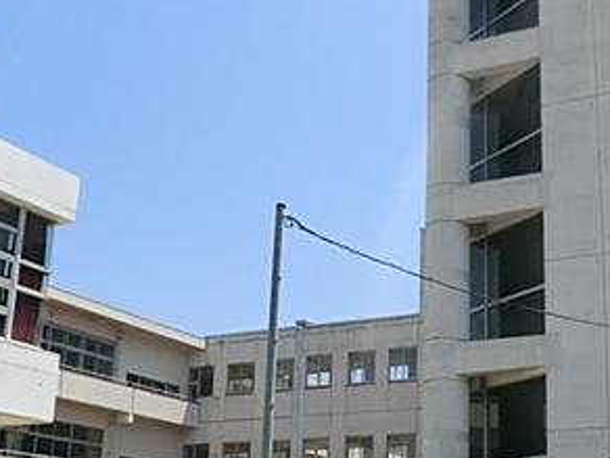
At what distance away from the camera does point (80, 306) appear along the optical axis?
3810 cm

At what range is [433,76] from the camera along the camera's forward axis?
97.4 feet

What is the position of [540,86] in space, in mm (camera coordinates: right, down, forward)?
(7232, -4357, 28372)

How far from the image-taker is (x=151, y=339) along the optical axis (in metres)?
42.5

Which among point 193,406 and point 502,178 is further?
point 193,406

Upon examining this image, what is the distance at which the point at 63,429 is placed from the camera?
122 feet

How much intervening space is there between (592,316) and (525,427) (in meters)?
4.32

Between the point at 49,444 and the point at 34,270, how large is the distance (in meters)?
20.6

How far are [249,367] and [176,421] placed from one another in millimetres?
4094

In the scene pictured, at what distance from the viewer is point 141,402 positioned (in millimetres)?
39715

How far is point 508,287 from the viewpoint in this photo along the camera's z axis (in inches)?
1123

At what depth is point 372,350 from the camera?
39.8 m

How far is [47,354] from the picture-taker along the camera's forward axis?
1753cm

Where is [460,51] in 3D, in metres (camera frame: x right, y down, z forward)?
(4.96, -5.59, 29.64)

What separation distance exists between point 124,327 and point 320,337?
848cm

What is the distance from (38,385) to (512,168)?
1752 centimetres

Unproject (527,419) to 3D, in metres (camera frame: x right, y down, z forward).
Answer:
(6.62, 5.65, 26.62)

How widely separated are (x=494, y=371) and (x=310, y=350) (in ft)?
53.4

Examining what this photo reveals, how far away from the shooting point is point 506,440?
27152mm
